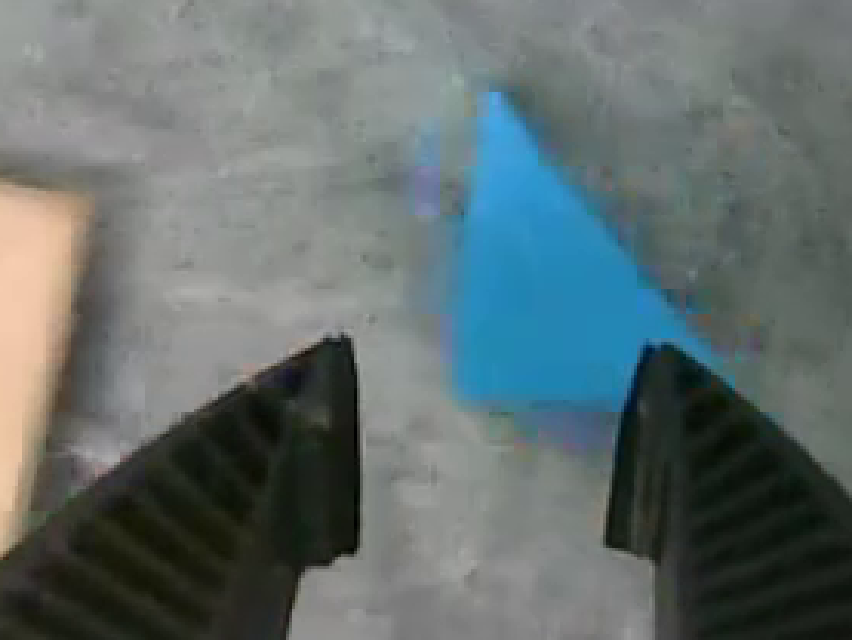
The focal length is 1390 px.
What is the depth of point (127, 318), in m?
0.160
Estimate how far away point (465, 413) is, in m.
0.163
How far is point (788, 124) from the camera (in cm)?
16.5
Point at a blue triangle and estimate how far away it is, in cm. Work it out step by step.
Position in the image: (533, 275)
Endpoints: (450, 345), (601, 222)
Apparent size = √((601 - 450)² + (345 - 222)²) = 195 px
Actual size ≈ 2.2 cm
Distance from the camera = focal length · actual size / apparent size = 1390 · 2.2 / 195 = 15.7 cm
